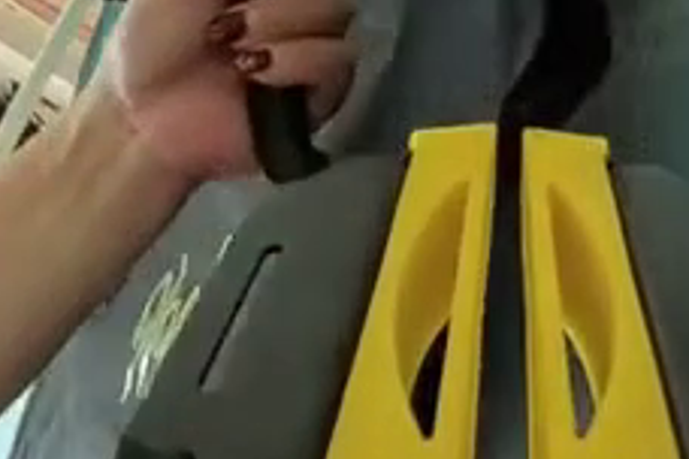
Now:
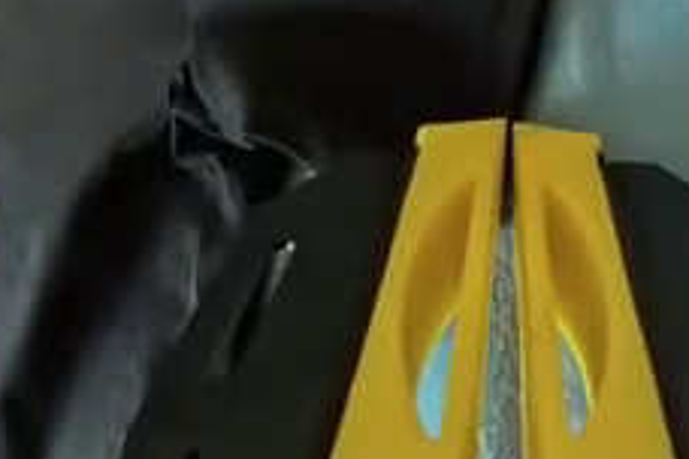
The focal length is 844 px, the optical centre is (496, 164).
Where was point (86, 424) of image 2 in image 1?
out of view
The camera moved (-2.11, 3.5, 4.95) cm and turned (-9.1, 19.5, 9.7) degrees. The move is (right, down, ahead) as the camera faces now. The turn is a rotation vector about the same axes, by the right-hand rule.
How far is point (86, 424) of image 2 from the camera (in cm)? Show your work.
Same point in image 1: out of view, so can't triangulate
Depth by eye ≈ 26.8 cm
